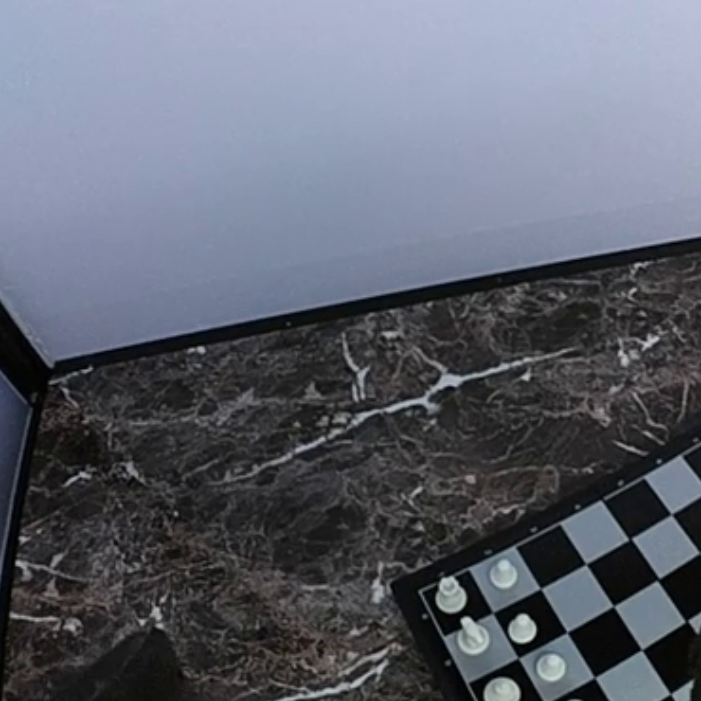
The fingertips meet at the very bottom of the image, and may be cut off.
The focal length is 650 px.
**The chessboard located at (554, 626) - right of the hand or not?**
yes

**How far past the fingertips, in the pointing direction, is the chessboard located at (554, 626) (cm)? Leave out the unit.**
17.9

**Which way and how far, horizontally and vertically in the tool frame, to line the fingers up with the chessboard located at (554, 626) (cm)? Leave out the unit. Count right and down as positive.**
7.2, 20.9

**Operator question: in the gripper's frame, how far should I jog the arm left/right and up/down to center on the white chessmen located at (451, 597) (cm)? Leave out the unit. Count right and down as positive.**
1.3, 19.2

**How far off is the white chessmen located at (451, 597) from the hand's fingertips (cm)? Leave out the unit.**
27.0

